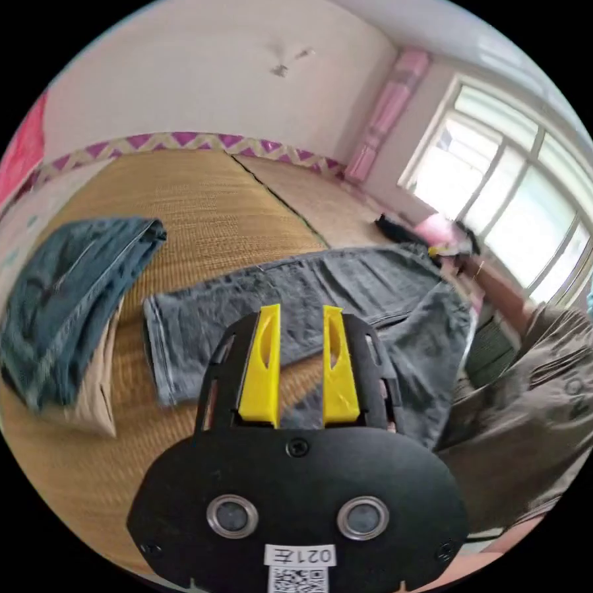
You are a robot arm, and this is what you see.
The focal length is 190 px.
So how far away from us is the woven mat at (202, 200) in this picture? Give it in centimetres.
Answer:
59.8
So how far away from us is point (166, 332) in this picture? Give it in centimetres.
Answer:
25.9
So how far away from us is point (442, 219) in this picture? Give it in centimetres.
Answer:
119.4
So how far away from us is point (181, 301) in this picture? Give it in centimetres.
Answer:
30.6
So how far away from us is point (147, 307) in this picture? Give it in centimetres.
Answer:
26.9
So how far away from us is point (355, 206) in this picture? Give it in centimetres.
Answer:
132.0
